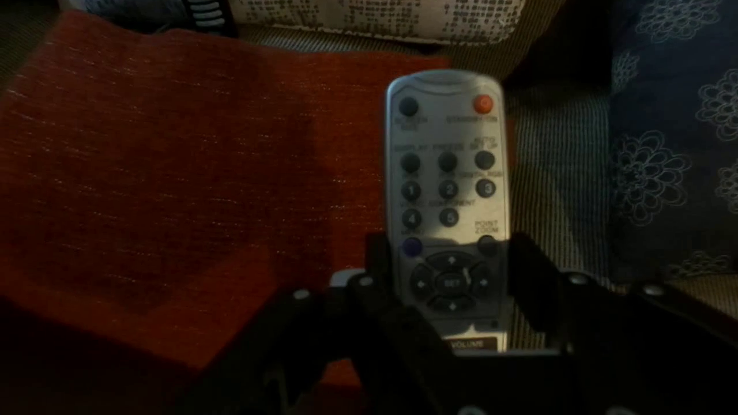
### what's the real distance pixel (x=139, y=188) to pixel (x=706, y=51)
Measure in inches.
Approx. 21.7 in

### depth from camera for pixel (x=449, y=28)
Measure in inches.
Approx. 19.3 in

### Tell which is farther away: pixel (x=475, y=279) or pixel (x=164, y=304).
Pixel (x=164, y=304)

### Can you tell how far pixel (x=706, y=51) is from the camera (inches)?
Approx. 16.5 in

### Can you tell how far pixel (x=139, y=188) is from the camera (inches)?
Approx. 14.2 in

